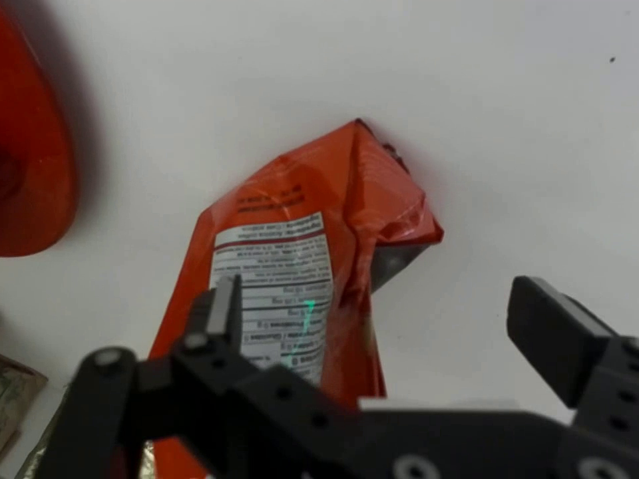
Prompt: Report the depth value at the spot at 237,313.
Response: Approximately 13 centimetres.

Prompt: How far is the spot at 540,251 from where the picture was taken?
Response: Maybe 24 centimetres.

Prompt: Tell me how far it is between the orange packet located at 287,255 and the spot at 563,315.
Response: About 9 centimetres apart.

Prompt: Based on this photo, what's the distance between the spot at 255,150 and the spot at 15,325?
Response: Best guess: 36 centimetres.

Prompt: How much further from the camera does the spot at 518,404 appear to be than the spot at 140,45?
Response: That's about 11 centimetres.

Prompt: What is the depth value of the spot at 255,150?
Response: 24 centimetres, roughly.

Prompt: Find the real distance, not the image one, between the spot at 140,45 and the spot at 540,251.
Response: 20 centimetres or so.

